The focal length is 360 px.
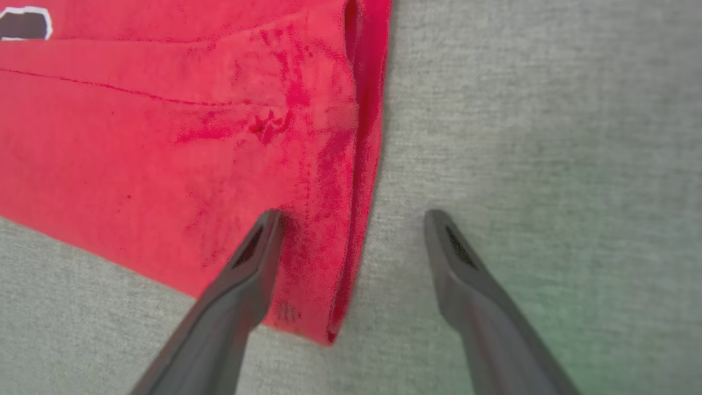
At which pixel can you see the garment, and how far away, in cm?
(139, 132), 12.4 cm

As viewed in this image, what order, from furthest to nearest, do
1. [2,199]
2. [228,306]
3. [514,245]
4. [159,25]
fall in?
[2,199] → [159,25] → [514,245] → [228,306]

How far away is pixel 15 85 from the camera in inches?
5.66

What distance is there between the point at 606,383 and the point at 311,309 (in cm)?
8.1

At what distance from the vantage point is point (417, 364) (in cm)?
10.1

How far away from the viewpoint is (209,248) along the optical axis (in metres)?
0.12

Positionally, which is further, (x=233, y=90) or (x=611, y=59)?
(x=233, y=90)

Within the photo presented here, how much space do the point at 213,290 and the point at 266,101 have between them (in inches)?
2.38

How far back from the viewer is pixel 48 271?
5.54 inches

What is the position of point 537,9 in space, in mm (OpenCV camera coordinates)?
(49, -50, 92)

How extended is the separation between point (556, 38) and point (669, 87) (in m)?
0.03

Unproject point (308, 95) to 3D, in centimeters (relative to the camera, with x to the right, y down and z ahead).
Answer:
(-1.2, -3.0, 10.3)

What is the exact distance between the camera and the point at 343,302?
0.346 ft

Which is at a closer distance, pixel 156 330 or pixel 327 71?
pixel 327 71

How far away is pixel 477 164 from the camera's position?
0.10m

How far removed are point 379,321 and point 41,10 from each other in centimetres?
18.6

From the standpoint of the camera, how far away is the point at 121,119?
0.415 ft

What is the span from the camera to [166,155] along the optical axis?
4.78 inches
